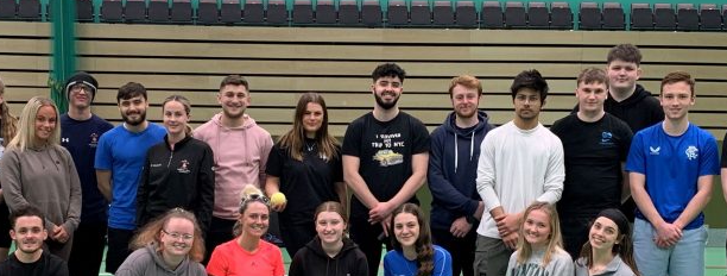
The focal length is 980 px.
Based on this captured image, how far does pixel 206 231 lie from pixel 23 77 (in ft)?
45.5

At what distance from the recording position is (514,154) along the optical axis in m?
5.92

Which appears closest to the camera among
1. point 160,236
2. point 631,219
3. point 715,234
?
point 160,236

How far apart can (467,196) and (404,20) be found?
13771 millimetres

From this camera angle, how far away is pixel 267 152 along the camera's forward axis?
6534mm

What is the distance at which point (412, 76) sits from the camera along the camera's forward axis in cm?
1981

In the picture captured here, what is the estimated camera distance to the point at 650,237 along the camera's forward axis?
581cm

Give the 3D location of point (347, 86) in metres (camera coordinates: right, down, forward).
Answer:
(-0.34, -1.03, 19.61)

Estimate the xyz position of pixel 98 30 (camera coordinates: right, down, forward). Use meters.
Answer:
(-5.19, -2.10, 18.87)

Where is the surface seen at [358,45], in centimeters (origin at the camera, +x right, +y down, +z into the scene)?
(-13, -183, 1964)

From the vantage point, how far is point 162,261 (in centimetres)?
546

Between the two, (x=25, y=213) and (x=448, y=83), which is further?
(x=448, y=83)

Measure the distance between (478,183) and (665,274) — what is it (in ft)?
3.96

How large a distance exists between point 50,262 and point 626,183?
3480 mm

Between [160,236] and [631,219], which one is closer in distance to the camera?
[160,236]

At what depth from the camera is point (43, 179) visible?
580 cm

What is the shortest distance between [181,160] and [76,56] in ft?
43.7

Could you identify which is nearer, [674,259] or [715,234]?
[674,259]

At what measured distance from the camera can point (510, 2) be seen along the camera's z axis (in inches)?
806

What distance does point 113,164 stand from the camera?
627 centimetres

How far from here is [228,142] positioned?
21.0 ft

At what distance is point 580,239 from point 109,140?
3041mm

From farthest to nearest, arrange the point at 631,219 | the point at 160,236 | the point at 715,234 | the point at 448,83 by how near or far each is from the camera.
the point at 448,83, the point at 715,234, the point at 631,219, the point at 160,236
